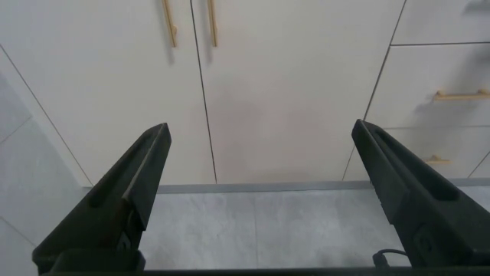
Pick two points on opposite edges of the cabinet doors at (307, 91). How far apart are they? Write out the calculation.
True span ≈ 38.3 cm
Opposite edges: (205, 91), (370, 91)
Apparent span = 370 − 205 = 165 px
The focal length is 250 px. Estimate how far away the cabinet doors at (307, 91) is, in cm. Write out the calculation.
Depth = focal length × true span ÷ apparent span = 250 × 38.3 ÷ 165 = 58.0 cm
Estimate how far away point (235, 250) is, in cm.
71.7
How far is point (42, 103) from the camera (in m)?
0.575
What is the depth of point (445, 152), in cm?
71.8
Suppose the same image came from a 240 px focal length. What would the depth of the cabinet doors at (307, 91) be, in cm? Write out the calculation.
Depth = focal length × true span ÷ apparent span = 240 × 38.3 ÷ 165 = 55.7 cm
